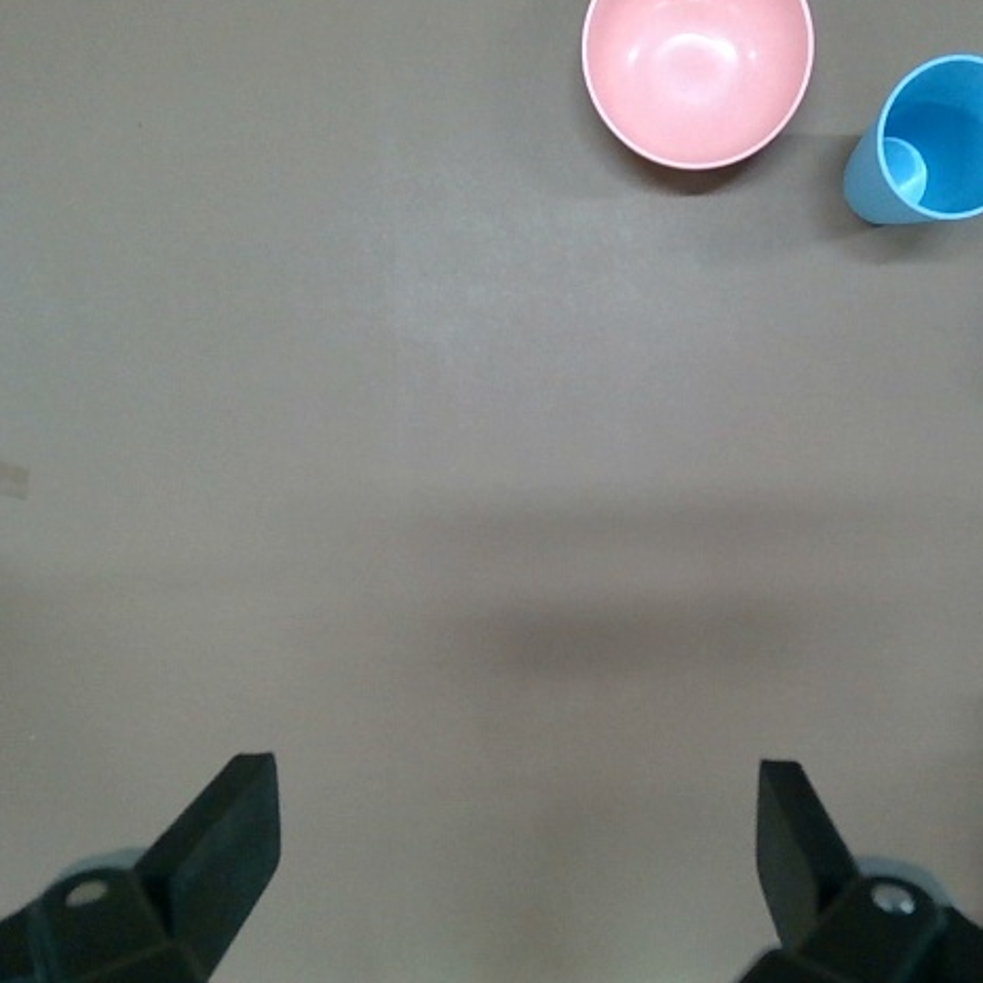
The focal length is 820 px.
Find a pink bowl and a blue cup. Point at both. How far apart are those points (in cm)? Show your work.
Pink bowl: pixel (697, 55), depth ≈ 50.8 cm
Blue cup: pixel (946, 150), depth ≈ 49.9 cm
Difference across the image ≈ 16.4 cm
Depth difference = 50.8 − 49.9 = 0.9 cm
Straight-line distance = √(difference across the image² + depth difference²) = √(16.4² + 0.9²) = 16.4 cm
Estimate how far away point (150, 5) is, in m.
0.52
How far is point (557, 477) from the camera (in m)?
0.56
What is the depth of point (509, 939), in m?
0.62
